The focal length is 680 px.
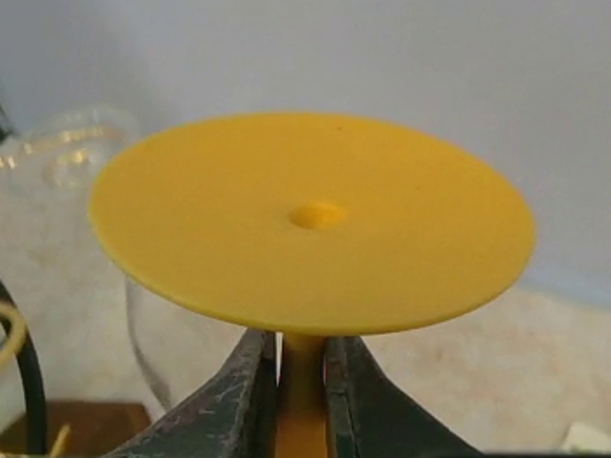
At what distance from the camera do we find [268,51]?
56.1cm

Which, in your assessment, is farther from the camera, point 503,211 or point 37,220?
point 37,220

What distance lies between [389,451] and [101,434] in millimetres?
467

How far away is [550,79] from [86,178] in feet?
0.958

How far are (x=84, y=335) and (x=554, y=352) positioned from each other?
384 mm

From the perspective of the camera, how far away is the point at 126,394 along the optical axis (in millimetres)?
536

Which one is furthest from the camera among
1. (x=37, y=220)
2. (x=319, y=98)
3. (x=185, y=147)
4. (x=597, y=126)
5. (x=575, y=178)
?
(x=37, y=220)

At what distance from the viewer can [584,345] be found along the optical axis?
1.585 ft

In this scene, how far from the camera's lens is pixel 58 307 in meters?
0.620

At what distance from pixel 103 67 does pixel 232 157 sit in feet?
2.050

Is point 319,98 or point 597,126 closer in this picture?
point 597,126

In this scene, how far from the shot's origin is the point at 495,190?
0.124 meters

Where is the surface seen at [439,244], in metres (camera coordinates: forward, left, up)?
(0.107, -0.021, -0.003)

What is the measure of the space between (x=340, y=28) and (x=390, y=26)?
0.139 feet

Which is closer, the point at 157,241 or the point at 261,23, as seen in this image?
the point at 157,241

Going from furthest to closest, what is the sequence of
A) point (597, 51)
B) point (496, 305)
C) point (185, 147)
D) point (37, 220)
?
point (37, 220)
point (496, 305)
point (597, 51)
point (185, 147)

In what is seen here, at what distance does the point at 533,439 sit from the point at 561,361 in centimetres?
6.6

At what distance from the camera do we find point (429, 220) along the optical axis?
11.4 cm

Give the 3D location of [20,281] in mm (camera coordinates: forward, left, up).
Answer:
(656, 272, -50)

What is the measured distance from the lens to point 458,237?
4.31 inches

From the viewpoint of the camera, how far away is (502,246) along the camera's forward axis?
10.7 cm

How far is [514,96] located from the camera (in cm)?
45.8

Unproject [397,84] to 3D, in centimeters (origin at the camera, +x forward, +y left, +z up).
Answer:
(50.9, -6.9, 10.7)
